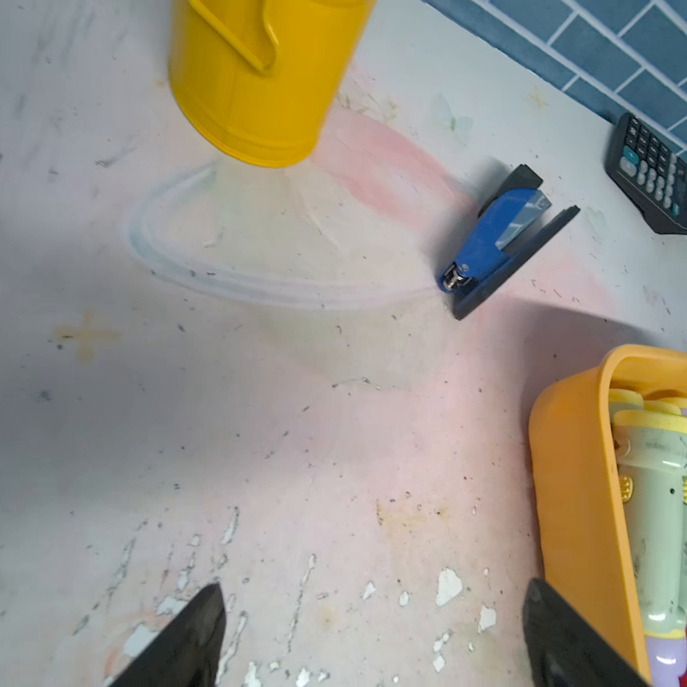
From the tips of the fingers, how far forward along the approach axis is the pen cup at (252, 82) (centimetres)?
About 16.1 centimetres, forward only.
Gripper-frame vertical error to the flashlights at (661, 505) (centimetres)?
You'd move 10.6 centimetres down.
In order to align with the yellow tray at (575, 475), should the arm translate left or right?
I'd say right.
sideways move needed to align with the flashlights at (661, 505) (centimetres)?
Close to 19.3 centimetres right.
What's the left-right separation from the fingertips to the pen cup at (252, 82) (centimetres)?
I'd say 5.8 centimetres left.
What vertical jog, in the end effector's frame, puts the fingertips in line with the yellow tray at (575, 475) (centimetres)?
The gripper should go 7.6 centimetres down.
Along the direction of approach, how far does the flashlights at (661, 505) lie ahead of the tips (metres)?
About 0.128 metres, forward only.
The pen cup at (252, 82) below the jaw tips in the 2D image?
No.
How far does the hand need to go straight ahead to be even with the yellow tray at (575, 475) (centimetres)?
The yellow tray at (575, 475): 12.1 centimetres.
